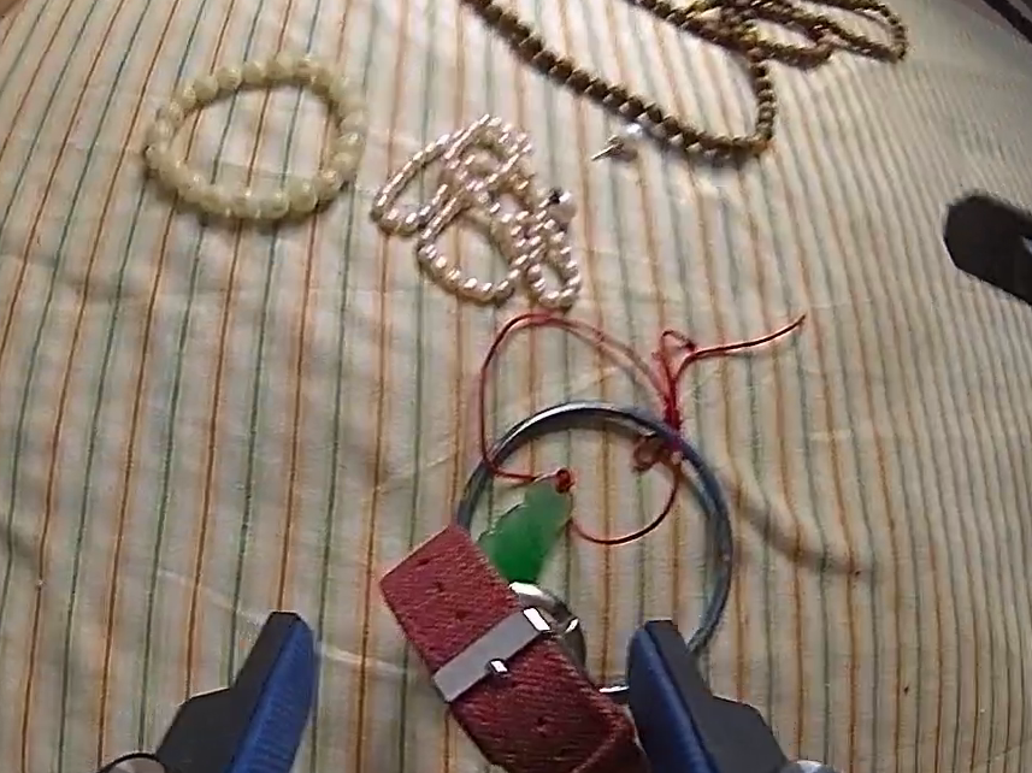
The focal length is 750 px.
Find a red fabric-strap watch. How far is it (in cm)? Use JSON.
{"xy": [511, 683], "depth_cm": 10.5}
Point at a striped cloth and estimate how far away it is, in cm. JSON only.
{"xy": [70, 428], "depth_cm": 15.2}
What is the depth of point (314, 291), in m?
0.173
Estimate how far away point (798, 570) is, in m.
0.182
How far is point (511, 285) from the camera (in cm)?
18.3
